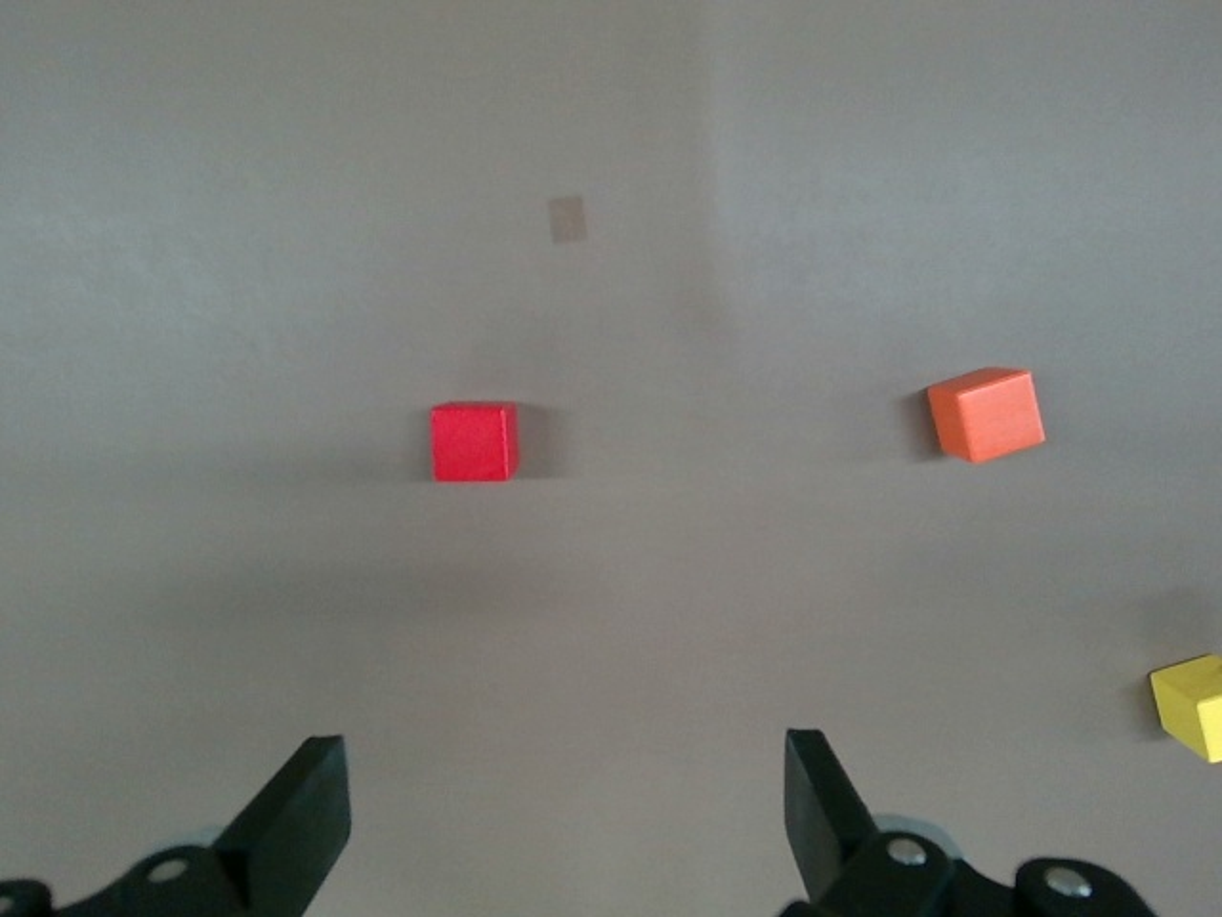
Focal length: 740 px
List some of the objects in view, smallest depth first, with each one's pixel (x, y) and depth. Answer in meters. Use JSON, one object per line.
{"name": "orange cube", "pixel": [990, 413], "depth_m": 0.472}
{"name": "red cube", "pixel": [472, 442], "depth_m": 0.474}

